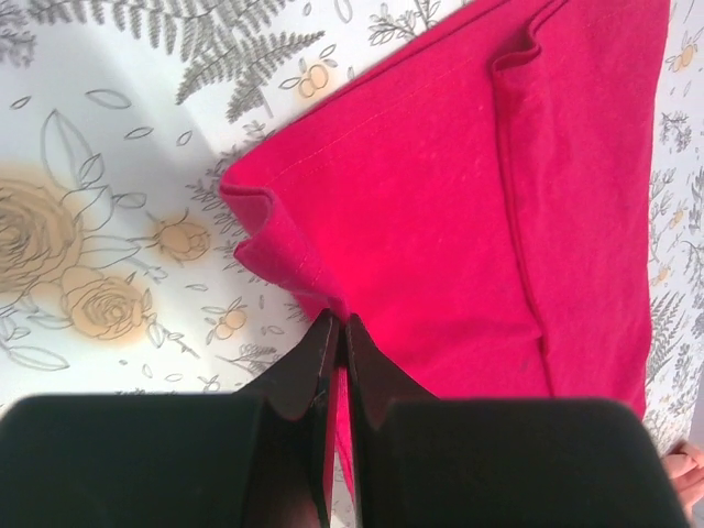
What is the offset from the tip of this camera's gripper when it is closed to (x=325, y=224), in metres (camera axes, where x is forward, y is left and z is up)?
(0.049, 0.007, 0.038)

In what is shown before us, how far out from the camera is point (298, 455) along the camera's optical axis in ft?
0.165

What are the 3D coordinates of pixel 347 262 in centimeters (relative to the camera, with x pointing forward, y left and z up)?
(21.1, -0.2, 0.3)

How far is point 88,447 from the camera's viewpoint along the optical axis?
0.102ft

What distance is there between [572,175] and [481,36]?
0.374 feet

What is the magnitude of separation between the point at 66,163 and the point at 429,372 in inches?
8.61

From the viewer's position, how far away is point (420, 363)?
0.261 meters

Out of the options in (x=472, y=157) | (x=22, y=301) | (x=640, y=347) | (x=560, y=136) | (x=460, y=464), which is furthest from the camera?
(x=640, y=347)

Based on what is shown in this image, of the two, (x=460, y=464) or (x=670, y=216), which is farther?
(x=670, y=216)

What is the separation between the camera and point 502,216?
253 millimetres

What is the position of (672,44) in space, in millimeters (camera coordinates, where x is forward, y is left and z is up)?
(267, -206, 140)

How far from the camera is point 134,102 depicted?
0.474 ft

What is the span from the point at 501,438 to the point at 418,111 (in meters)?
0.189

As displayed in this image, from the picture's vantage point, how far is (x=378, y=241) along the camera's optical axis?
217 millimetres

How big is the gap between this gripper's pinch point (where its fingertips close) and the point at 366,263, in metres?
0.072

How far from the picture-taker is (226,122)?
16.1 centimetres

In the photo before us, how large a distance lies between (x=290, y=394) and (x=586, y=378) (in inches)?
14.91

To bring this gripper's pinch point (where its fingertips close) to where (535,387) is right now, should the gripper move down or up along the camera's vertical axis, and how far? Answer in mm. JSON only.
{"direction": "down", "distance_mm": 79}

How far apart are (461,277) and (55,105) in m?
0.209

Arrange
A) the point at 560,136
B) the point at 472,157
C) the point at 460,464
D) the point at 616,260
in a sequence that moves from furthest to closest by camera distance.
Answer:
the point at 616,260
the point at 560,136
the point at 472,157
the point at 460,464

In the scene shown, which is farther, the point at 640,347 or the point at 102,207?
the point at 640,347

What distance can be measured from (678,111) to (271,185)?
0.986ft

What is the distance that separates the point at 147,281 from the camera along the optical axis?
17.1 cm

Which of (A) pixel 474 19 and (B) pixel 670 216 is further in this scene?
(B) pixel 670 216

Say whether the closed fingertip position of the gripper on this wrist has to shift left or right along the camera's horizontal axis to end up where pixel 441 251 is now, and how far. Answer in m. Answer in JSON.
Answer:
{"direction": "right", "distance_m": 0.056}

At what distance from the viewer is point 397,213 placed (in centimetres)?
21.6

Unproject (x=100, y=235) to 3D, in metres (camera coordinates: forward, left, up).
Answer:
(0.156, 0.088, 0.012)
